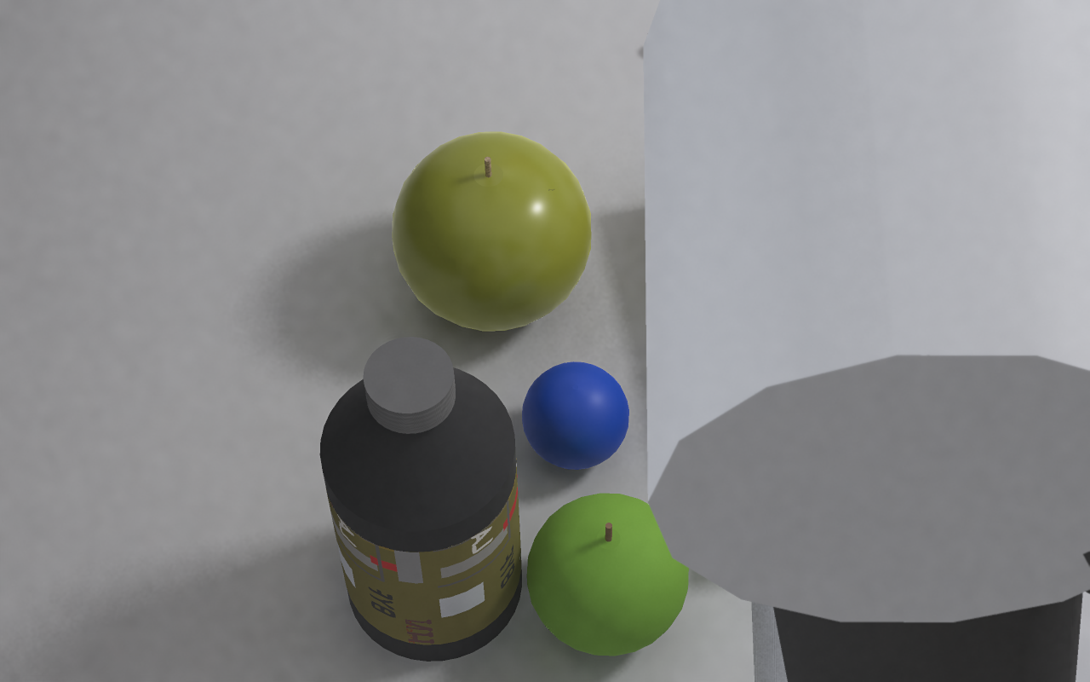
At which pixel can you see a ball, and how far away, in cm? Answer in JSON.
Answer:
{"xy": [575, 415], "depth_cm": 81.7}

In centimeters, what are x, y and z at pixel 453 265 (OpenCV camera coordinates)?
(-3.6, -3.0, 83.3)

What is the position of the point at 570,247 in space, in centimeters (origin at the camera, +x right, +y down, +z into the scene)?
(1.0, -3.7, 84.4)

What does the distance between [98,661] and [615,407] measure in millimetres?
222

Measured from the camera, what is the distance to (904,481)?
15.83 inches

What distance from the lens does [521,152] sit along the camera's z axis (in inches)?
33.35

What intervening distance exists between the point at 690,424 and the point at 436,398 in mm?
309

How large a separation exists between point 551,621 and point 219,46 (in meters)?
0.35

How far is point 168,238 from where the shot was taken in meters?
0.92

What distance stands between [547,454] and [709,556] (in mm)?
401

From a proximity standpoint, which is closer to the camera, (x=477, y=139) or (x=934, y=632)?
(x=934, y=632)

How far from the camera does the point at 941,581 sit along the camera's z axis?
0.44 m

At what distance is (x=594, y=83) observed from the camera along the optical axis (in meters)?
0.96

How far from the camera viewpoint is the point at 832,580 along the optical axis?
0.44 meters

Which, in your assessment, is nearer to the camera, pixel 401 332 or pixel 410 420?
pixel 410 420

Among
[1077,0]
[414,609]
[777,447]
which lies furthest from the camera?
[414,609]

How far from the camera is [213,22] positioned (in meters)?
0.98

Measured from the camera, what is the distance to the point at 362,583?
769mm
